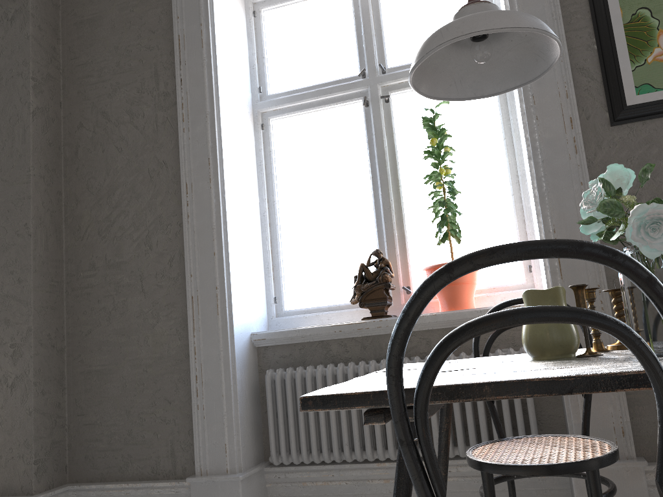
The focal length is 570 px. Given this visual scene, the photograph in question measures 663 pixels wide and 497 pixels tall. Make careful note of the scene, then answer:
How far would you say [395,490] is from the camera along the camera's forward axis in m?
1.09

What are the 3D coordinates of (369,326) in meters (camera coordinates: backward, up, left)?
(-2.55, -0.35, -0.06)

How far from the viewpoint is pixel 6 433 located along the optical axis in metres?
2.58

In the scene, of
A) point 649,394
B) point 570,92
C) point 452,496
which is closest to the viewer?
point 649,394

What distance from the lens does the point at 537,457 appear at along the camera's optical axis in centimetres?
164

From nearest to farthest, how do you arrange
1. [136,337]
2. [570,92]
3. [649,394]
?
1. [649,394]
2. [570,92]
3. [136,337]

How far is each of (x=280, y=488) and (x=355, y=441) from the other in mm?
456

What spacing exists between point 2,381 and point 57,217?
2.65 ft

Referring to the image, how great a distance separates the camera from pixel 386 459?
251 centimetres

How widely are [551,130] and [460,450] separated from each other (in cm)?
133

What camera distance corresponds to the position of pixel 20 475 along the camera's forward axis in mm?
2536

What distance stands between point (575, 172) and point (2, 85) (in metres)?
2.74

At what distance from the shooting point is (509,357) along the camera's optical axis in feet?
5.29

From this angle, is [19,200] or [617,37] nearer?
[617,37]

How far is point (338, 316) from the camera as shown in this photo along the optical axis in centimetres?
281

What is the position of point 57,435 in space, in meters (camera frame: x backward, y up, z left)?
(-2.68, -0.88, 1.39)

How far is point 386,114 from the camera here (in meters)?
2.91

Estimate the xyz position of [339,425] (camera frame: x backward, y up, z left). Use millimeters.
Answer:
(-2558, -790, 74)

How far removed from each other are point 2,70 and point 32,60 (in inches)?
6.8

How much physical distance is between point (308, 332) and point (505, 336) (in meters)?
0.88

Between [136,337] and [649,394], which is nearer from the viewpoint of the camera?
[649,394]

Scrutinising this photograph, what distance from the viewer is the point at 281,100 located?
3.06 metres

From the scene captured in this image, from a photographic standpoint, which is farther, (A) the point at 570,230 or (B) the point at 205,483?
(B) the point at 205,483
